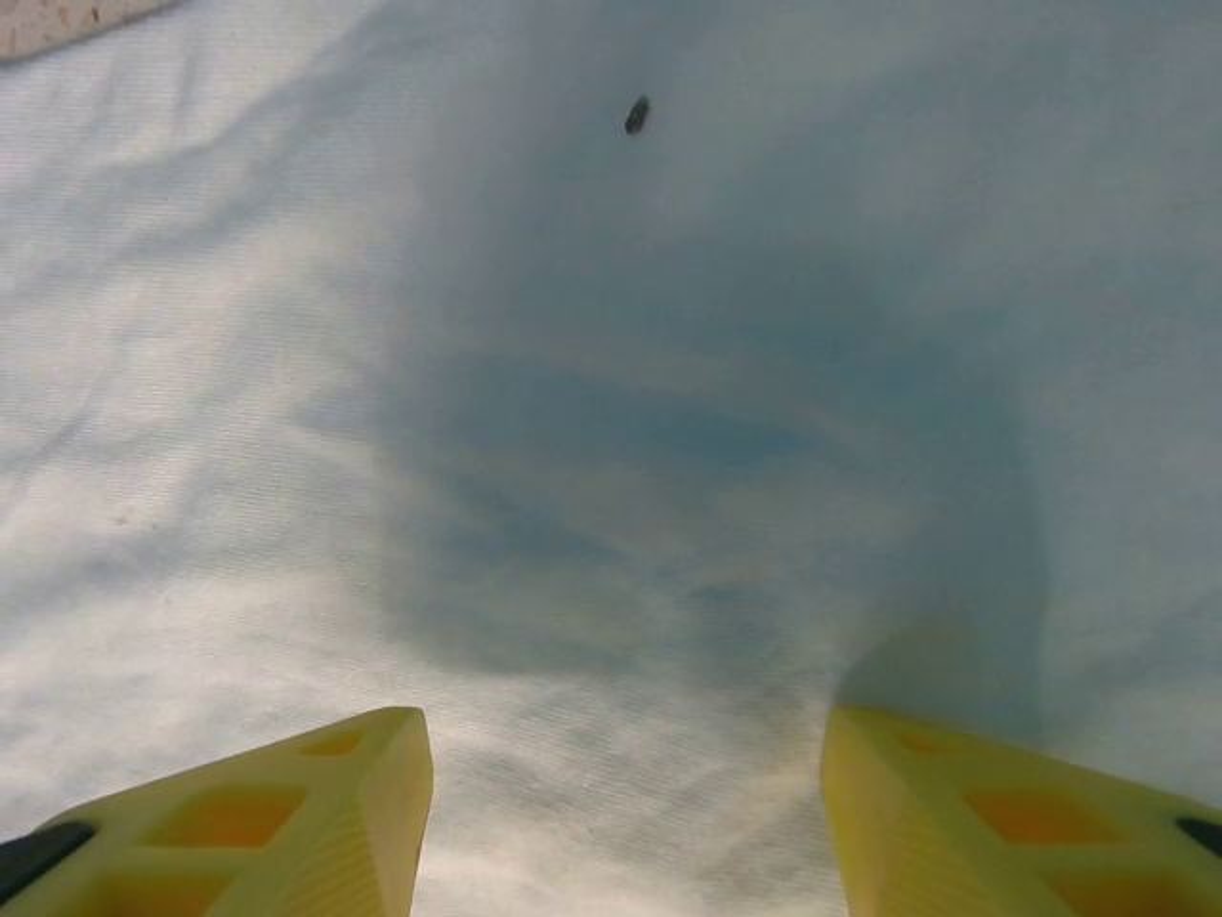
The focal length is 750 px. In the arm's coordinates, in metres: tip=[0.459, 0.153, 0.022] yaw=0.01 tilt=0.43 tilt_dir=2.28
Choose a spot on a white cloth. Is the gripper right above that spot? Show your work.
White cloth: pixel (461, 400)
Going straight down, the gripper lands at: (641, 715)
Error right in the picture ~ -0.025 m
Error up in the picture ~ 0.042 m
Picture right, in the arm's axes = (cos(yaw), sin(yaw)) = (cos(0.01), sin(0.01)) = (1.000, 0.010)
Picture up, in the arm's axes = (-sin(yaw), cos(yaw)) = (-0.010, 1.000)
Move = error right * picture right + error up * picture up = -0.025 * (1.000, 0.010) + 0.042 * (-0.010, 1.000) = (-0.025, 0.042) m
Goal = tip + move = (0.459, 0.153) + (-0.025, 0.042) = (0.434, 0.195) m
Length of the move = sqrt((-0.025)**2 + 0.042**2) = 0.049 m
Lined up (within 0.02 m)? 0.049 >= 0.02, so no
